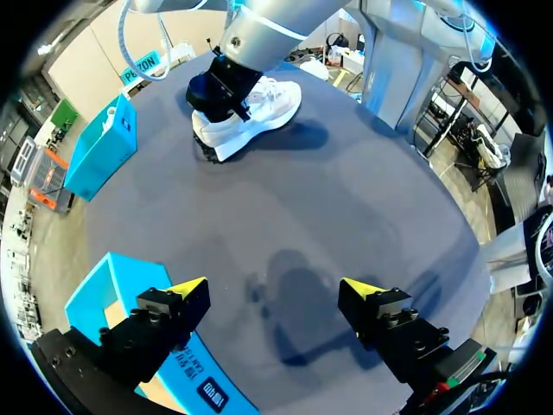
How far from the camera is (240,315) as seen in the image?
269 mm

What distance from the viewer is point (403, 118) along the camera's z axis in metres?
0.600

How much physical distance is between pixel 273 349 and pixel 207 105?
0.397m

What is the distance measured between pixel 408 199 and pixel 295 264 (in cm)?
27.3

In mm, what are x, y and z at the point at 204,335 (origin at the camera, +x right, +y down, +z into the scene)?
(-128, 225, 257)

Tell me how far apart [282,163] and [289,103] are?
0.510ft

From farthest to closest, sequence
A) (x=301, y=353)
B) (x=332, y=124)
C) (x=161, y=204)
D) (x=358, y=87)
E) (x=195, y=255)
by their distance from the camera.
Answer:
(x=358, y=87) → (x=332, y=124) → (x=161, y=204) → (x=195, y=255) → (x=301, y=353)

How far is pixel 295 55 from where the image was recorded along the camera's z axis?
1.896 meters

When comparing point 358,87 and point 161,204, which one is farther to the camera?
point 358,87

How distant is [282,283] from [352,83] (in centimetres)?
228.7

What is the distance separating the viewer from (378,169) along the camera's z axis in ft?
1.118

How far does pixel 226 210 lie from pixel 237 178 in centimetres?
7.1

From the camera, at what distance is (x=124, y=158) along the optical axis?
17.06 inches

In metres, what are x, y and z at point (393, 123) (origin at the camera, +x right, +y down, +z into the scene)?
(0.560, -0.418, 0.655)

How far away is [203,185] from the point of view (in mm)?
366

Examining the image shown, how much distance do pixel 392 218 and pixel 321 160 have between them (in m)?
0.186

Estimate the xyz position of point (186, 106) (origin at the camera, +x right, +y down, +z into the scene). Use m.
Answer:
(-0.304, -0.360, 0.498)

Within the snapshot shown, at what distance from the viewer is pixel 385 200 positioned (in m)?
0.315

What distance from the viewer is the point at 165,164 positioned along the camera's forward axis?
40.6cm

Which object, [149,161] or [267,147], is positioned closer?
[267,147]

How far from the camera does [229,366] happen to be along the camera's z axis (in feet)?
0.763

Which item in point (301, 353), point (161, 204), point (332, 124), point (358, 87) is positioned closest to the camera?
point (301, 353)
